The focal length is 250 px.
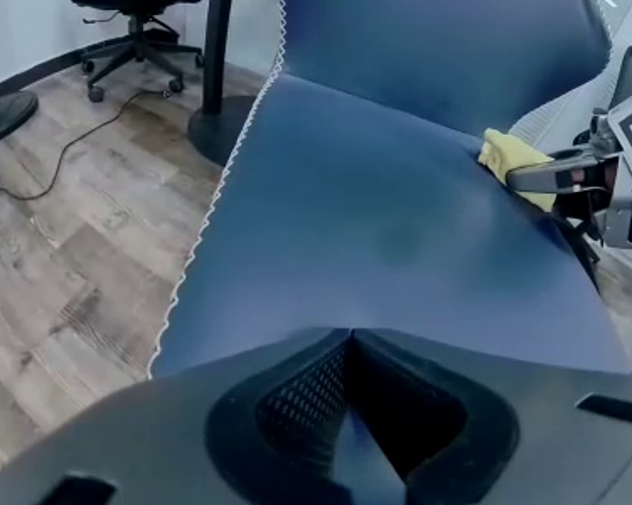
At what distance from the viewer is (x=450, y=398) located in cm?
5.8

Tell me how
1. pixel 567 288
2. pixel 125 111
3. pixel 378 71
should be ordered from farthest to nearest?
pixel 125 111 > pixel 378 71 > pixel 567 288

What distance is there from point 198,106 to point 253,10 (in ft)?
2.118

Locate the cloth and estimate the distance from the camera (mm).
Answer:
(508, 148), 228 mm

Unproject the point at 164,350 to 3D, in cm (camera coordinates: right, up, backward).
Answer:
(-6.5, -4.4, -10.3)

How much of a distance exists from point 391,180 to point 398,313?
0.117 meters

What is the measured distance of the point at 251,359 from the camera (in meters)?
0.084

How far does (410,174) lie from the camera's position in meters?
0.215

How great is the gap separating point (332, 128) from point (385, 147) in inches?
2.18

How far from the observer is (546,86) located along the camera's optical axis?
22.3 centimetres

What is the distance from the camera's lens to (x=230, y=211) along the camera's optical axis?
5.94 inches

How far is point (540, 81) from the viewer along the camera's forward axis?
22.0cm

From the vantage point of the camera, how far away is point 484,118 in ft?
0.937

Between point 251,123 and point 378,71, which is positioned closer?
point 251,123

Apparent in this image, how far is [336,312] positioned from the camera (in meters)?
0.135

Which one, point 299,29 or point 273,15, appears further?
point 273,15

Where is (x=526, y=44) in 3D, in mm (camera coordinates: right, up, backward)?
(264, 254, -187)

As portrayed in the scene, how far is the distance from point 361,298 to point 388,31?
28.5 cm

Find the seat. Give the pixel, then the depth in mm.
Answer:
(378,256), 157 mm
